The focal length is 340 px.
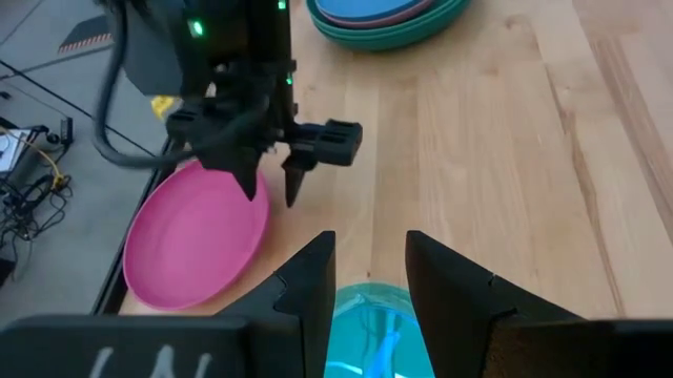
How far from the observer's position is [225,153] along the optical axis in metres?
0.253

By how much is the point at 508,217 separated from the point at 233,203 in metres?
0.303

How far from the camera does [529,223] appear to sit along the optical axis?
0.965 ft

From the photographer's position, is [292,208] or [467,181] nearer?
[467,181]

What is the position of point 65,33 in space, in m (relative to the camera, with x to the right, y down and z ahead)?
(-2.966, -1.737, 3.656)

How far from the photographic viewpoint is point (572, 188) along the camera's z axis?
0.297 m

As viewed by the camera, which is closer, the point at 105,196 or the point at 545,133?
the point at 545,133

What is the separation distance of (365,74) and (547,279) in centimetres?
32.8

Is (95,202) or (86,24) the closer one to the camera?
(95,202)

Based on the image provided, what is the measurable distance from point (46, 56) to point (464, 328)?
15.624ft

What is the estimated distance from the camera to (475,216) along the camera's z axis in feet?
1.025

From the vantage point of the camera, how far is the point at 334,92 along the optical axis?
0.462 meters

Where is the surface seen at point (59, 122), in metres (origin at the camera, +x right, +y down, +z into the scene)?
(-2.139, -0.541, 2.575)

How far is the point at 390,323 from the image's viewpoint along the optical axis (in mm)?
289

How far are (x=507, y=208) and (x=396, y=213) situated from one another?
10.0cm

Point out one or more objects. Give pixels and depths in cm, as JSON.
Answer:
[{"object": "cyan plate", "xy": [368, 331], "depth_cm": 29.2}]

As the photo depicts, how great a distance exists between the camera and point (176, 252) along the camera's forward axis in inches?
16.10

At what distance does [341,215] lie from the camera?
0.360 meters
